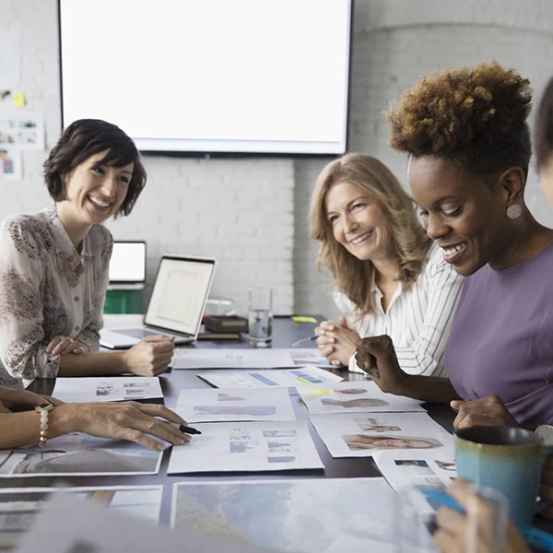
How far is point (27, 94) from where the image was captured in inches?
155

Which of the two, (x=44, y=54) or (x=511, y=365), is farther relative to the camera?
(x=44, y=54)

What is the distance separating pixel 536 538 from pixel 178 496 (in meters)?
0.45

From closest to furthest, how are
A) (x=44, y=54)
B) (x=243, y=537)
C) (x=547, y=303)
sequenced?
(x=243, y=537) → (x=547, y=303) → (x=44, y=54)

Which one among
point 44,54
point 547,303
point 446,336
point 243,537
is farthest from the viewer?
point 44,54

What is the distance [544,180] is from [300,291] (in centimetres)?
330

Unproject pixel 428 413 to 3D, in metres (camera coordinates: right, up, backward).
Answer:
(0.31, -0.28, -1.40)

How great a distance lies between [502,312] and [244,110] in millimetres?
2907

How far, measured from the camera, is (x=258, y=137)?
404cm

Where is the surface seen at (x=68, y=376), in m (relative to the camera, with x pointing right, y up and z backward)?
(-0.55, -0.26, -1.82)

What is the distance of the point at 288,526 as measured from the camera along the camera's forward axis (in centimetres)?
83

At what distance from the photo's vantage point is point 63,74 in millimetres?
3871

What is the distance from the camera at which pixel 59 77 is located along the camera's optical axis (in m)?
3.90

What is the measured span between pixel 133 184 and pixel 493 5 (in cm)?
291

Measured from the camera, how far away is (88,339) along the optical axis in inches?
83.8

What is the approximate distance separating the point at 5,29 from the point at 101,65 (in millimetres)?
590

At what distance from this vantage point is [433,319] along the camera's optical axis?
185 cm

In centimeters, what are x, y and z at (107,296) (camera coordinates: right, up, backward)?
(-93, -11, -379)

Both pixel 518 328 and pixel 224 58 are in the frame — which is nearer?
pixel 518 328

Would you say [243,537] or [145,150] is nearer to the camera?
[243,537]

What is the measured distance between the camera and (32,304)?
185cm

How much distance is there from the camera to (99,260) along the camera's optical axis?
2268mm

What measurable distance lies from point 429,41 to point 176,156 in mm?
1718
